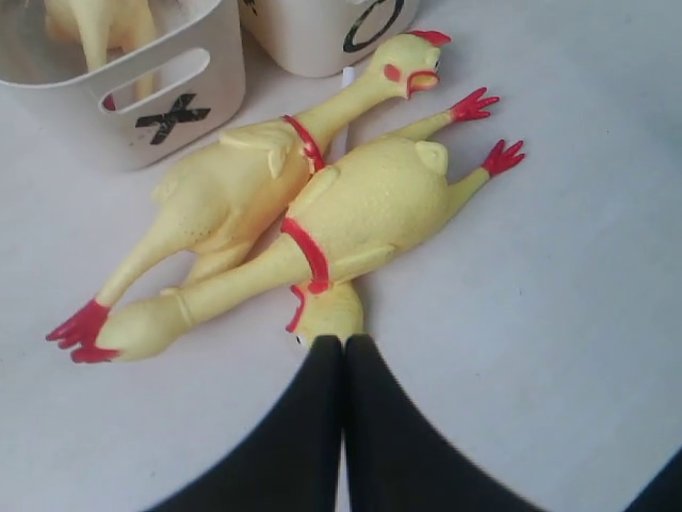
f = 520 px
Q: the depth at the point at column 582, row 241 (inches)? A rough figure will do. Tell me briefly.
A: The point at column 582, row 241 is at a depth of 18 inches.
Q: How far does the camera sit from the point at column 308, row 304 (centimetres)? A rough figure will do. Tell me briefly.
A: The estimated depth of the point at column 308, row 304 from the camera is 39 centimetres.
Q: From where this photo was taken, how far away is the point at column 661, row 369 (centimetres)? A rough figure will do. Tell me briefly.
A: The point at column 661, row 369 sits 42 centimetres from the camera.
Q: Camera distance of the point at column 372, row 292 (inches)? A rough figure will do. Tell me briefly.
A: The depth of the point at column 372, row 292 is 17 inches.
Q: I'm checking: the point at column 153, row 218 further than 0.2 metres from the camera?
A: yep
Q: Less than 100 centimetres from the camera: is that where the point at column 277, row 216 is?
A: yep
